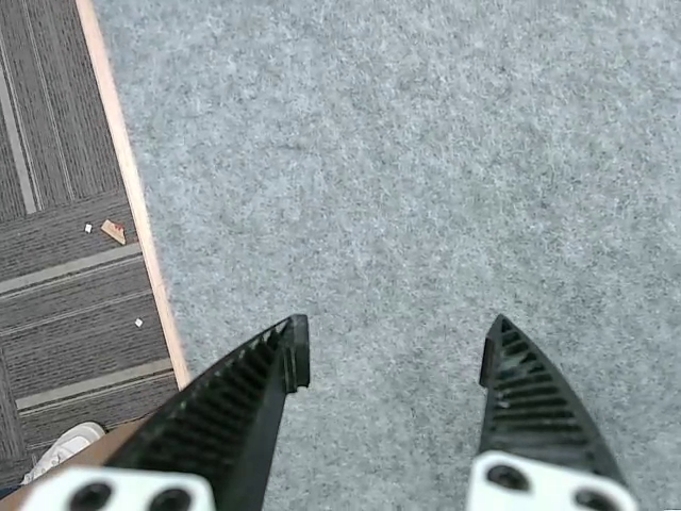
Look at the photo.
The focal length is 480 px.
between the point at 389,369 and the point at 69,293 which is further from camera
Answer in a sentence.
That's the point at 69,293.
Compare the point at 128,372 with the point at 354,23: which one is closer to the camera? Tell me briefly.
Closer: the point at 354,23
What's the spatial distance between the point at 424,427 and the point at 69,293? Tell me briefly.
About 93.7 cm apart.
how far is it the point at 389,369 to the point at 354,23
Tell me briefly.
15.2 cm or so.
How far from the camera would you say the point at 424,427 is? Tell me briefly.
Estimated at 20.8 cm.
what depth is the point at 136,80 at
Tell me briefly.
Somewhere near 22.2 cm.
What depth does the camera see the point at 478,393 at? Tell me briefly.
Close to 20.6 cm.
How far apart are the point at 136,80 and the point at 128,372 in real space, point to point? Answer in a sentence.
It's about 84.7 cm.
